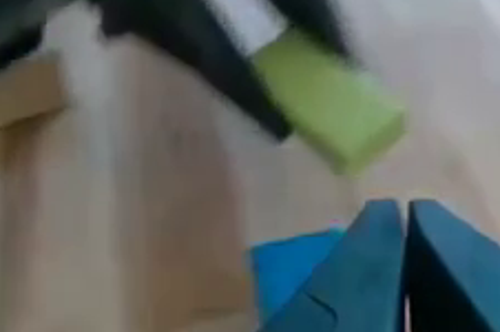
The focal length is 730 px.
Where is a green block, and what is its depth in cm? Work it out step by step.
Pixel: (341, 111)
Opposite edges: (296, 130), (351, 70)
Apparent size = √((351 - 296)² + (130 - 70)²) = 81 px
Physical size ≈ 2.9 cm
Depth = focal length × physical size / apparent size = 730 × 2.9 / 81 = 26.1 cm
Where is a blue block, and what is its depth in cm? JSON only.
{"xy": [288, 260], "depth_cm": 21.5}
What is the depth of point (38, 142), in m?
0.29
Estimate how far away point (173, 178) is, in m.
0.28
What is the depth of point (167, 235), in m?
0.26
